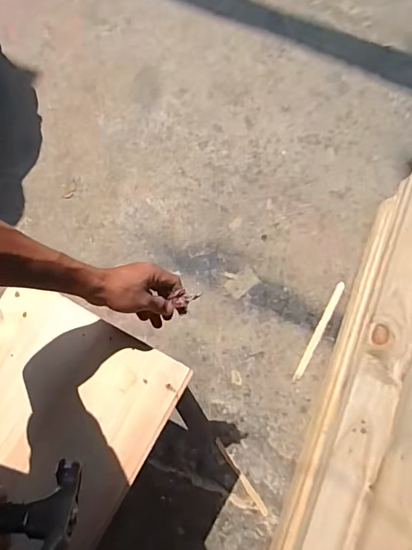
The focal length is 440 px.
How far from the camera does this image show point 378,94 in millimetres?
1344

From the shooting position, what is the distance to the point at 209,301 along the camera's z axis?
1117mm

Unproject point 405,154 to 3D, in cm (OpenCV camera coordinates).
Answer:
(50.1, -31.2, 131.5)

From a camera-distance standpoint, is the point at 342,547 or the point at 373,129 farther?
the point at 373,129

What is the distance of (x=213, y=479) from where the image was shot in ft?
3.336

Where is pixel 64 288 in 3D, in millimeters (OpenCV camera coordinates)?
(-174, 17, 493)

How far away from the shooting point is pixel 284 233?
3.901 feet

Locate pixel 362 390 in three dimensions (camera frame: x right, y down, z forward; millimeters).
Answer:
(296, 236, 941)

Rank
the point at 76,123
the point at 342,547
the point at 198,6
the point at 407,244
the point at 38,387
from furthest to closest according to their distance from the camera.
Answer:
1. the point at 198,6
2. the point at 76,123
3. the point at 407,244
4. the point at 342,547
5. the point at 38,387

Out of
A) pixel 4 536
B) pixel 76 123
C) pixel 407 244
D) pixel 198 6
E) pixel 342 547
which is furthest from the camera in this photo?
pixel 198 6

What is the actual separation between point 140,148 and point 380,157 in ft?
2.086

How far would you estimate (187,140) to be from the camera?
1217 millimetres

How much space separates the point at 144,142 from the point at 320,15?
2.159 feet

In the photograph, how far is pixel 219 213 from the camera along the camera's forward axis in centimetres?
117.9

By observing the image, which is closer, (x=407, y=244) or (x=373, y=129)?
(x=407, y=244)

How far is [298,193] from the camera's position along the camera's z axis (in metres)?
1.223

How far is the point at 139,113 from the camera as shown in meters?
1.223

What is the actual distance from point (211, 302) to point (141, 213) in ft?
0.971

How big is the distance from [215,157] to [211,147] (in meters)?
0.032

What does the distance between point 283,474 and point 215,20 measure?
1.248 metres

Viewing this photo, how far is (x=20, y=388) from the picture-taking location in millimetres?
587

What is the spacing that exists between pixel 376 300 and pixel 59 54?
41.98 inches
